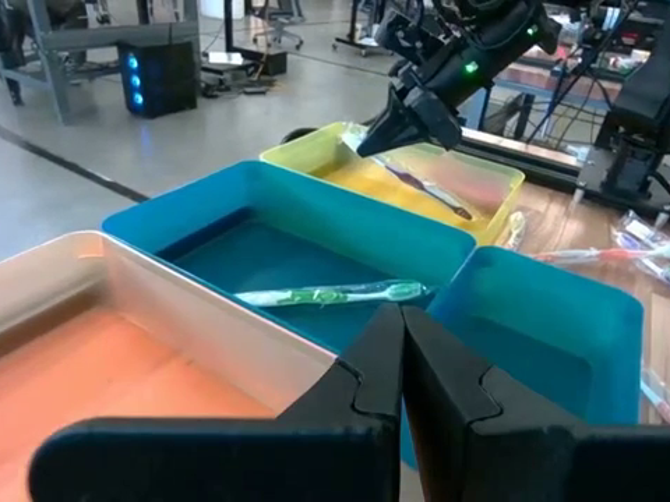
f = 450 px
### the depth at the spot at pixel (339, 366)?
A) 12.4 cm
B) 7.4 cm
B

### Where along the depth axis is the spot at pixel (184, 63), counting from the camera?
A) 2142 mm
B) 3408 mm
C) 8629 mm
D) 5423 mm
B

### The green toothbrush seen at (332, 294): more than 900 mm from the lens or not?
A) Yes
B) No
B

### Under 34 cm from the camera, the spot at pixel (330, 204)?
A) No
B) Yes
A

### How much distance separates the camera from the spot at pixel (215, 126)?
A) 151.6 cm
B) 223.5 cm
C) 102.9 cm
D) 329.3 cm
D

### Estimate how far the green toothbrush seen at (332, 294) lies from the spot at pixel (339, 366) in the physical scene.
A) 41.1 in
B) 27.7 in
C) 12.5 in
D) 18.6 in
C

